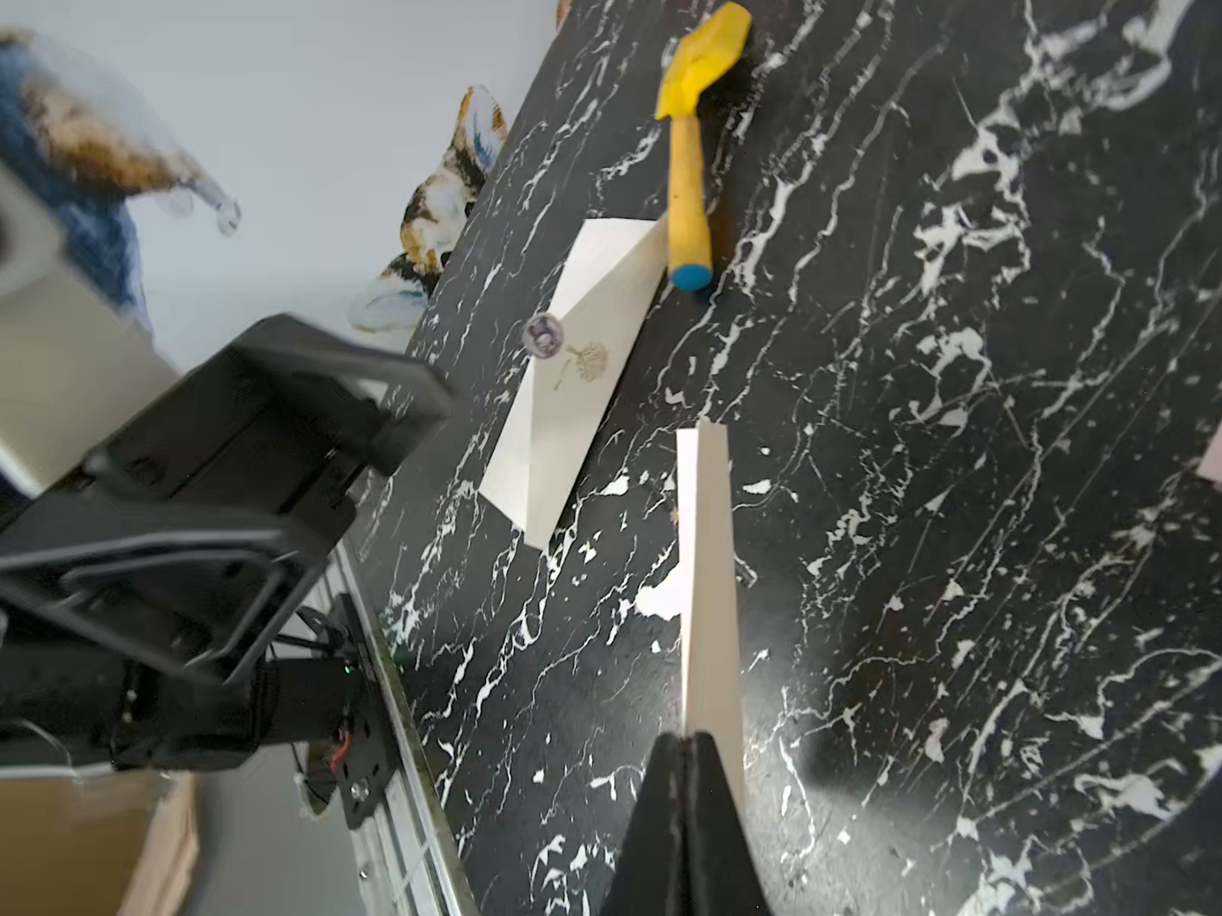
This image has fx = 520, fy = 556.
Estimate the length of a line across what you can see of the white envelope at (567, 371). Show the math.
Actual size ≈ 21.8 cm
Edges: (507, 515), (632, 219)
Apparent size = √((632 − 507)² + (515 − 219)²) = 321 px
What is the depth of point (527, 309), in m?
0.435
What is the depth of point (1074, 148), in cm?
20.2
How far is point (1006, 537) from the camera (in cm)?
18.7
